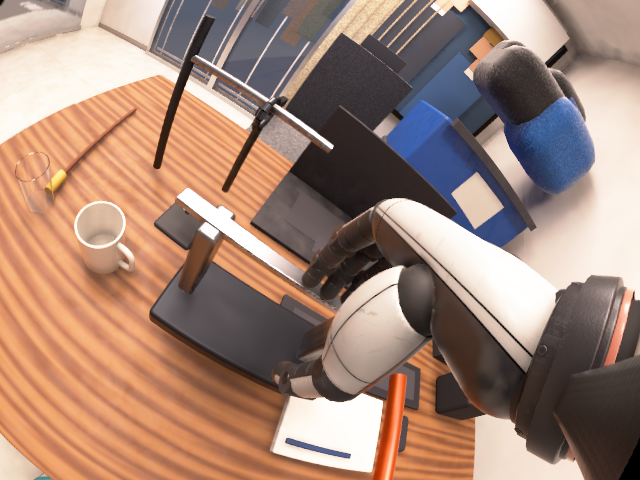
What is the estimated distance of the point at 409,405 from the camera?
1.837 feet

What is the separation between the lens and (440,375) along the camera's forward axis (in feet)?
2.349

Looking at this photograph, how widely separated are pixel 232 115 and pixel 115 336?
94.10 inches

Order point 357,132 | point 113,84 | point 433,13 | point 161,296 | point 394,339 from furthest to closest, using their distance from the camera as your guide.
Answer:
point 113,84, point 433,13, point 357,132, point 161,296, point 394,339

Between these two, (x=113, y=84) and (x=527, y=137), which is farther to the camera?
(x=113, y=84)

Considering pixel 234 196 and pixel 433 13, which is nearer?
pixel 234 196

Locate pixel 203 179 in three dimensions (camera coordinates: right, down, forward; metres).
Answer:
(-0.296, -0.154, 0.604)

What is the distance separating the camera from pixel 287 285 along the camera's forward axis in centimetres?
58.4

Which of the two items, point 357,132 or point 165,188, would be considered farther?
point 357,132

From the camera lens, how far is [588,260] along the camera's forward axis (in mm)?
724

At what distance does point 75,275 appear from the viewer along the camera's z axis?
0.305m

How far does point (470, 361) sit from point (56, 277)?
1.774 ft

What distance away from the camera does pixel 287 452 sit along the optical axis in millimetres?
343

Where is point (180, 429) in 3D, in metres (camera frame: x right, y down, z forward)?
(-0.217, 0.295, 0.288)

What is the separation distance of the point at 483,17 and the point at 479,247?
7.887 feet

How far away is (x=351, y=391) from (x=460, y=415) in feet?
2.579

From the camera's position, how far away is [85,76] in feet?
4.268

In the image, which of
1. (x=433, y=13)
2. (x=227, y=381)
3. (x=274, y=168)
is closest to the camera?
(x=227, y=381)

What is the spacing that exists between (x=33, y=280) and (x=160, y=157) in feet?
1.204

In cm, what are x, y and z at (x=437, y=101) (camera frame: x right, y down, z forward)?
(97.7, -115.1, 180.0)

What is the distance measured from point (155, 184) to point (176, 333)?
370mm

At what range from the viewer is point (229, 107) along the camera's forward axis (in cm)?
226.3

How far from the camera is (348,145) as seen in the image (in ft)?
2.350
